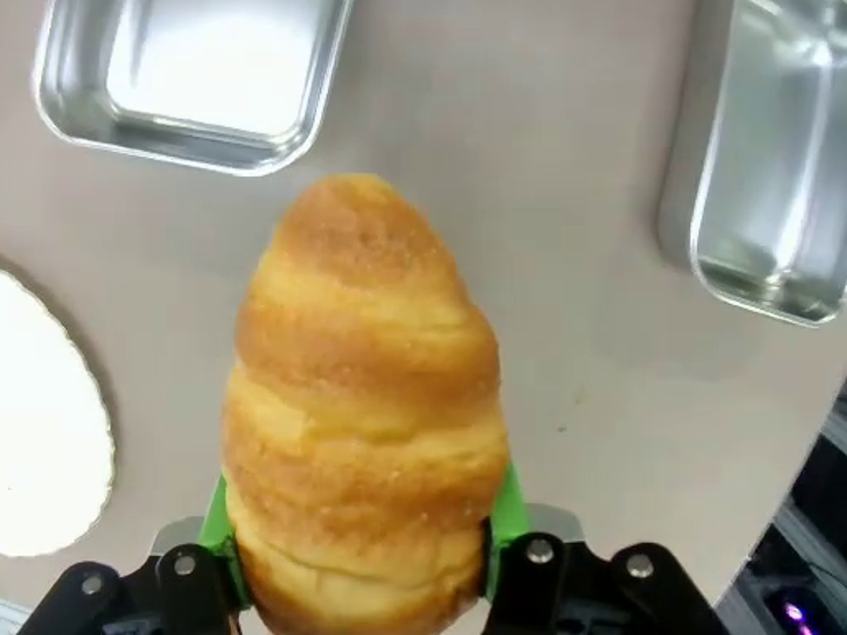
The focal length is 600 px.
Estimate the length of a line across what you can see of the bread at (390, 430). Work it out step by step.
Physical size ≈ 5.3 cm
Edges: (223, 430), (506, 430)
Size in the image = 506 − 223 = 283 px
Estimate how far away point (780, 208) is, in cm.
28.6
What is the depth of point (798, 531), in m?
1.184
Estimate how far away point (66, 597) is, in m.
0.090
